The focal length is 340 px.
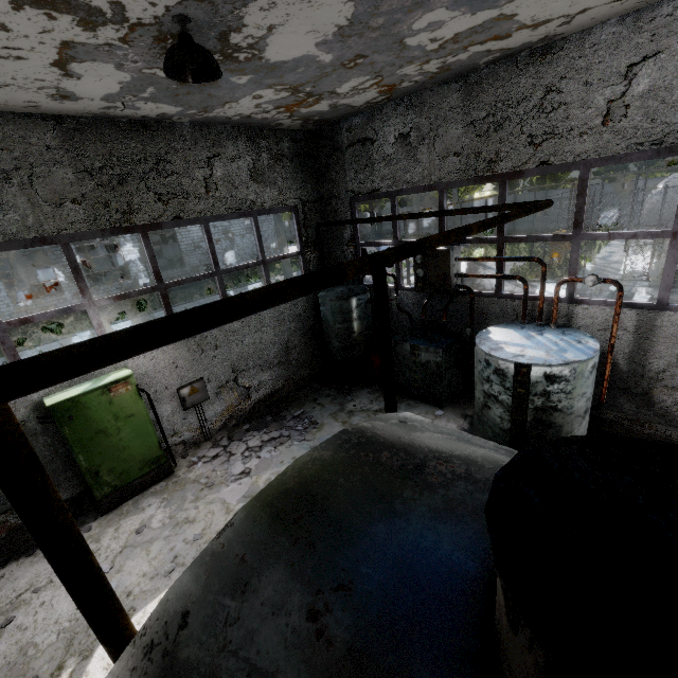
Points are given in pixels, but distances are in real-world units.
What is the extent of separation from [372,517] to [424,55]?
654 cm

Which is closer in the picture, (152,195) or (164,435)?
(152,195)

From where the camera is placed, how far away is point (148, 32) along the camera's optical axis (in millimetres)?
3625

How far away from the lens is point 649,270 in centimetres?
1527

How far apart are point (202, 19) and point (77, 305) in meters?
5.04

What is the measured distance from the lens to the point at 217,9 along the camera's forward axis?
340 centimetres

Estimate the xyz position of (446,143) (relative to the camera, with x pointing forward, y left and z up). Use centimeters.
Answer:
(704, -223, 406)

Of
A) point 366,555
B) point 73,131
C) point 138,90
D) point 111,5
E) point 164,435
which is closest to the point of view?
point 366,555

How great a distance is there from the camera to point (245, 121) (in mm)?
7434

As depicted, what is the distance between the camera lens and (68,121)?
18.5ft

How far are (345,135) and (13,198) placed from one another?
22.6ft

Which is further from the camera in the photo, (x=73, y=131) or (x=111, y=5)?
(x=73, y=131)

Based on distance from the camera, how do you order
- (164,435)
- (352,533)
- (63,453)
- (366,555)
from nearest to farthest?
(366,555)
(352,533)
(63,453)
(164,435)

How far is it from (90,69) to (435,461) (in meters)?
5.93

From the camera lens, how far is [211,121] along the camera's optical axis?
7.09 metres

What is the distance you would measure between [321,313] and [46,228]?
236 inches

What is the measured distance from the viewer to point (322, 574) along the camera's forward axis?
3.99 ft

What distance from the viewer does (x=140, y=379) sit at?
709 cm

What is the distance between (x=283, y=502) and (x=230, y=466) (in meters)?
6.53

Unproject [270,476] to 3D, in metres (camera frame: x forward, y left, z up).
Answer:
(6.95, 1.40, -2.81)

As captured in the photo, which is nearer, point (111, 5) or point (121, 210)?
point (111, 5)

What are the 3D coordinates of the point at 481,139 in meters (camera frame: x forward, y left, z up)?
(6.57, -2.76, 3.87)

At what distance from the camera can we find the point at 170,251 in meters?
33.5
